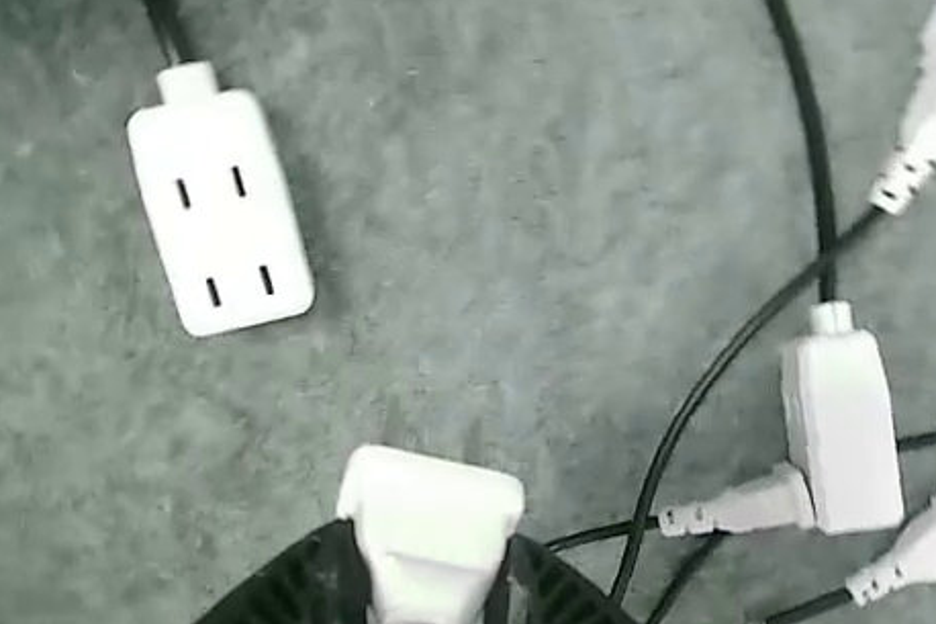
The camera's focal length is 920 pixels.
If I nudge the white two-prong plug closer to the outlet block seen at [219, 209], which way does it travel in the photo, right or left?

Left.

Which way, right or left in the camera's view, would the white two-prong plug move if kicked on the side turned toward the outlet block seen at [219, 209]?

Right.

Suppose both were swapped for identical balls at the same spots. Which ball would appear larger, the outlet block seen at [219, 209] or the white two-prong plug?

The white two-prong plug.

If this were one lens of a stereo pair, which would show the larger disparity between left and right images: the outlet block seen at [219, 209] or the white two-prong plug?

The white two-prong plug.

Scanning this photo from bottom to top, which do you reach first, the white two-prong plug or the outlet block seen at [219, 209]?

The white two-prong plug.

